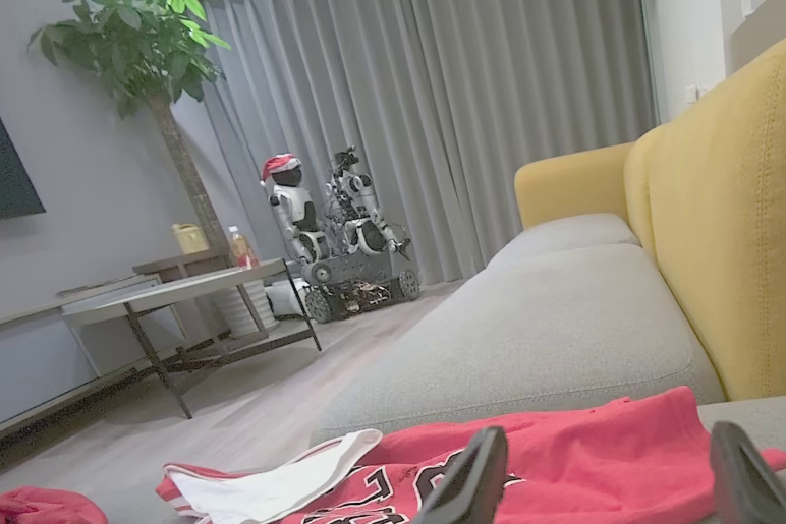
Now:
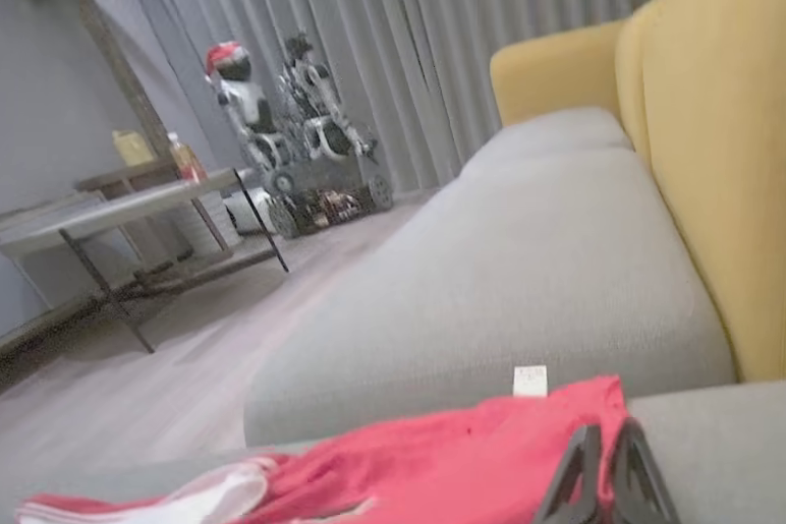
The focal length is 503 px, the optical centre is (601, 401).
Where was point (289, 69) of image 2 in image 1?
[336, 178]
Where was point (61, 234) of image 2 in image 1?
[125, 307]
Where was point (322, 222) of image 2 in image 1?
[354, 308]
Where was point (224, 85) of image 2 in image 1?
[276, 189]
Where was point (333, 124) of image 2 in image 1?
[372, 225]
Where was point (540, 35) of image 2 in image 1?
[559, 154]
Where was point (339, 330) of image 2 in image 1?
[396, 374]
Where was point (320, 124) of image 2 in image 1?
[360, 224]
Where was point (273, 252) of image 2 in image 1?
[309, 333]
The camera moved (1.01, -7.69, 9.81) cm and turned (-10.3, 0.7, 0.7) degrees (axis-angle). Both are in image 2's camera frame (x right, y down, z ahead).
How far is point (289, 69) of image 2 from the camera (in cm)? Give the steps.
Same point in image 1: (336, 178)
Lens distortion: too large to triangulate
Depth by eye ≈ 271.6 cm
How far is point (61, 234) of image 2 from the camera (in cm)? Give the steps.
Same point in image 1: (125, 307)
Lens distortion: too large to triangulate
Depth by eye ≈ 147.5 cm
